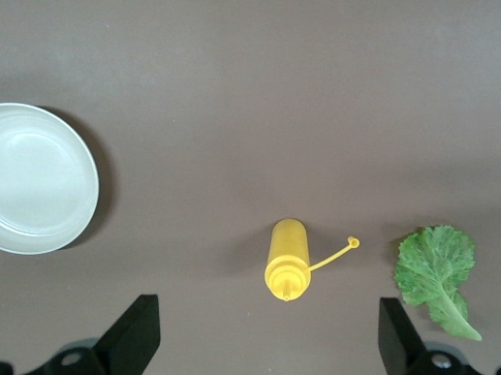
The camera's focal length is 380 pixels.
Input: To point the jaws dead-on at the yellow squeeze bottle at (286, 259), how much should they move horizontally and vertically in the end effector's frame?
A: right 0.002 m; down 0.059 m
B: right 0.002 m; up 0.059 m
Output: A
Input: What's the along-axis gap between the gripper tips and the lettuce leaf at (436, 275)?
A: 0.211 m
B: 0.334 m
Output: B
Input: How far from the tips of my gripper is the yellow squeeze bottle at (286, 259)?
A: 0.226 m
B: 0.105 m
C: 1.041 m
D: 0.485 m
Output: A
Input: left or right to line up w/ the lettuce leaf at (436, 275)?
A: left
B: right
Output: B
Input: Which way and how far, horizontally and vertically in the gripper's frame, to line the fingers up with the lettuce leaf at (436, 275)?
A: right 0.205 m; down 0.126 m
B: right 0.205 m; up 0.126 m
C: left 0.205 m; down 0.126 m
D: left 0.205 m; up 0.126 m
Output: A
